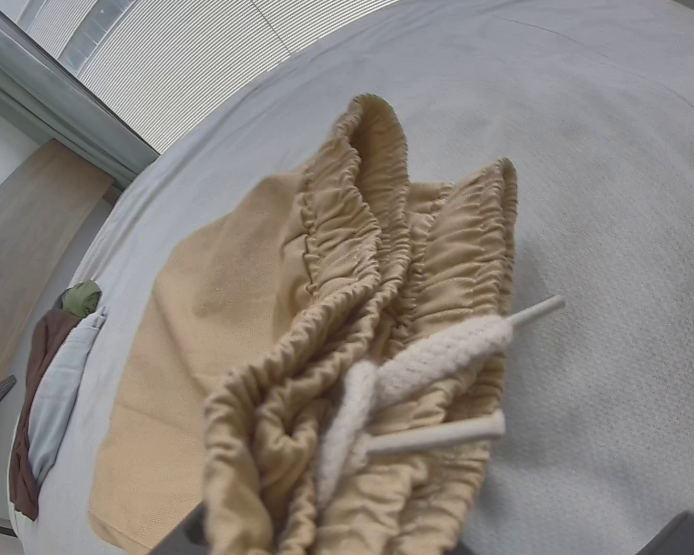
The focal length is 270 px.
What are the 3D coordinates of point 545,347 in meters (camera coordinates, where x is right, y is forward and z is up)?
(0.070, 0.083, -0.022)

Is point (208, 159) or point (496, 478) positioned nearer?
point (496, 478)

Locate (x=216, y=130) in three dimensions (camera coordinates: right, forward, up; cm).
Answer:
(-28.2, 53.3, 33.9)

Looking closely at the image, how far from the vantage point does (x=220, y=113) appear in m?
0.72

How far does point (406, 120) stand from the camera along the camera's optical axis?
7.56 inches

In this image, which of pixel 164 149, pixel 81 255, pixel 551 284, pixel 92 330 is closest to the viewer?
pixel 551 284

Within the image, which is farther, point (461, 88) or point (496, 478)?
point (461, 88)

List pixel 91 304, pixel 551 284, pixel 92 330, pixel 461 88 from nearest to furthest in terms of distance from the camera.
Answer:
1. pixel 551 284
2. pixel 461 88
3. pixel 92 330
4. pixel 91 304

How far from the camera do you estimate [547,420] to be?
7.1cm

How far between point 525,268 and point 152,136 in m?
1.46

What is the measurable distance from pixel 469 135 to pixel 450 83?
91mm

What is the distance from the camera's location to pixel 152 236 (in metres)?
0.37

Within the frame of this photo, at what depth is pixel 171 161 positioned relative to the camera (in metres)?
0.69

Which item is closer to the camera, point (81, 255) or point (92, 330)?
point (92, 330)

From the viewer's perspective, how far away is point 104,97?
79.2cm

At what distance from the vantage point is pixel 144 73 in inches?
31.08

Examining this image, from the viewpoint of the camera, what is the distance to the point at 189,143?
2.320ft

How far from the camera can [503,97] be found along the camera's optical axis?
0.514 feet

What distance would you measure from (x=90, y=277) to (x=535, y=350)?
2.768 feet

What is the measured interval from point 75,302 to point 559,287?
602 mm

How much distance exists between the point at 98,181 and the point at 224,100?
70.1cm

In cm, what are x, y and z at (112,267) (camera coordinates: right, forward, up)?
(-46.5, 42.8, 3.0)

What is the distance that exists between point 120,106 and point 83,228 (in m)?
0.57
